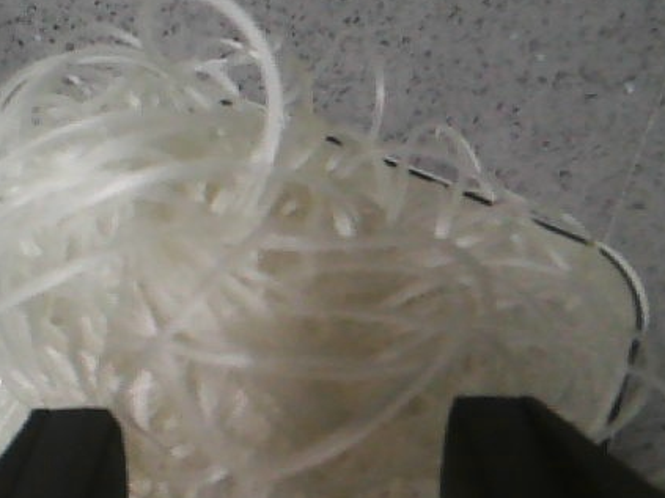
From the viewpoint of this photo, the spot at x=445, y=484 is 0.109 metres away.
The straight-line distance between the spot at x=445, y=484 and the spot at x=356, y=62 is 0.182 metres.
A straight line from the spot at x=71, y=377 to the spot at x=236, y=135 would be 0.053 metres long.
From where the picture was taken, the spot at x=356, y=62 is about 0.264 metres away.
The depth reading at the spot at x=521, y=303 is 0.189 metres.
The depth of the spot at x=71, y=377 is 0.130 metres.
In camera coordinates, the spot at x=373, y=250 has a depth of 0.147 metres.
